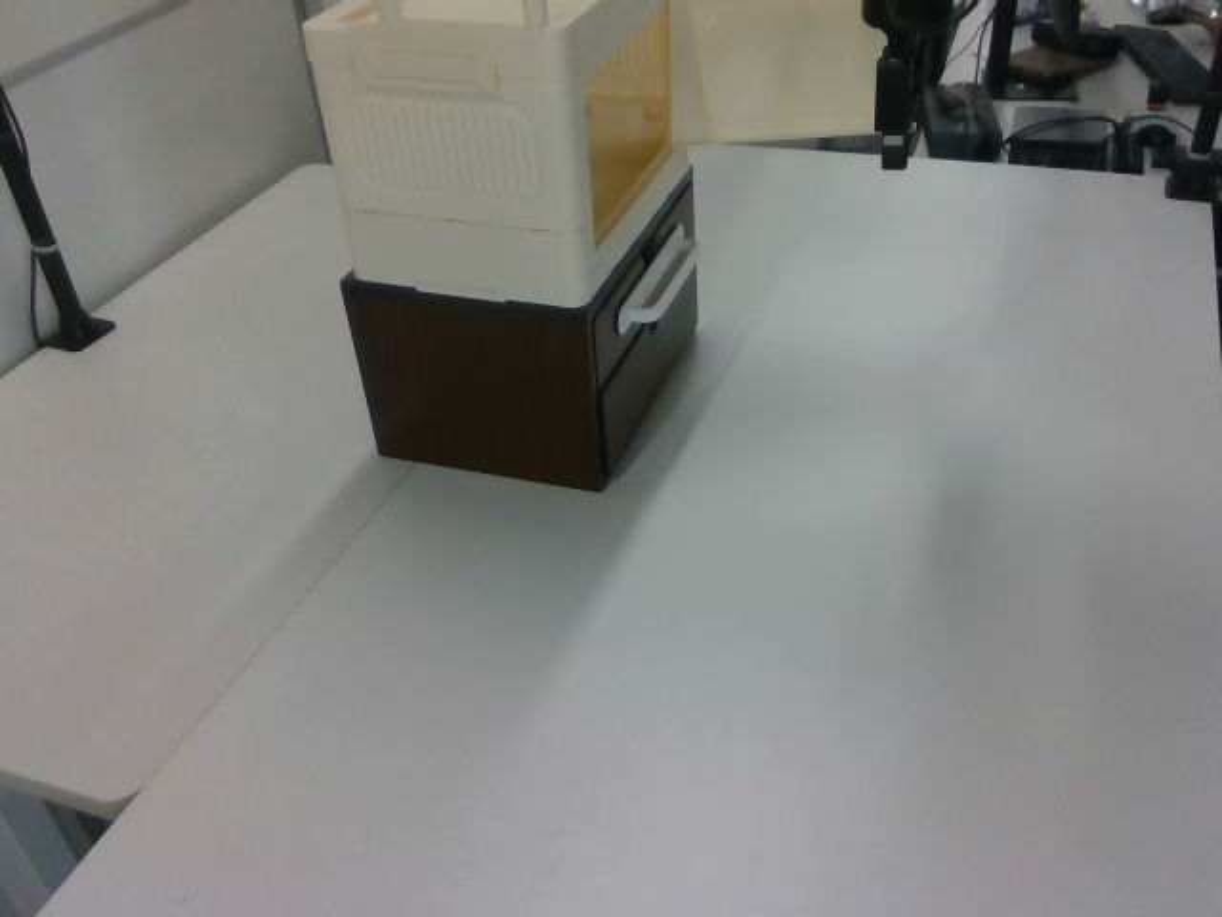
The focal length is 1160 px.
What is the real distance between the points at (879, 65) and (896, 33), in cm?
3.5
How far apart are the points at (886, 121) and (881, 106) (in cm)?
1.5
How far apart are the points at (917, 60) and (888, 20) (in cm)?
4.7
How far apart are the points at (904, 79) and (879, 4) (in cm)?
6.5
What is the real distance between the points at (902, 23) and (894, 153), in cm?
10.8
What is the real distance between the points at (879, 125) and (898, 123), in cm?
1.6
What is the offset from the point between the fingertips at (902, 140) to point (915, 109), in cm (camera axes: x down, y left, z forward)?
-3.4, -1.8, 2.2
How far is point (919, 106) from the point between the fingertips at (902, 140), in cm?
4.6
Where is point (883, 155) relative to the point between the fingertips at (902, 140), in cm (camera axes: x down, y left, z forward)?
2.3, 2.6, -3.7
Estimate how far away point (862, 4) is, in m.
0.972
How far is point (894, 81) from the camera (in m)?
0.953
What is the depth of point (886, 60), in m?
0.951
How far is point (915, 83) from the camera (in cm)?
98.4
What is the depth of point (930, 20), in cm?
95.3
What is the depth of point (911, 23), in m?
0.952
